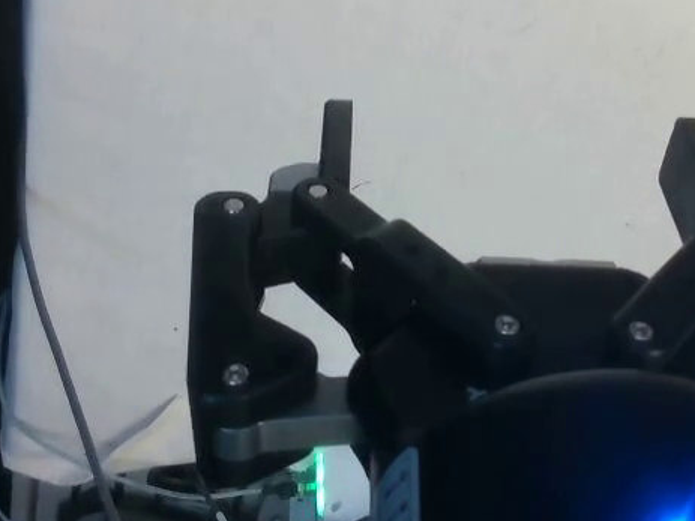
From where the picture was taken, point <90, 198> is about 687 mm away.
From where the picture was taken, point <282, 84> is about 629 mm away.
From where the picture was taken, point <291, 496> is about 877 mm away.
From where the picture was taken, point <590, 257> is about 758 mm away.
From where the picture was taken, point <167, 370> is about 820 mm away.
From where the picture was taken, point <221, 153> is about 666 mm away.
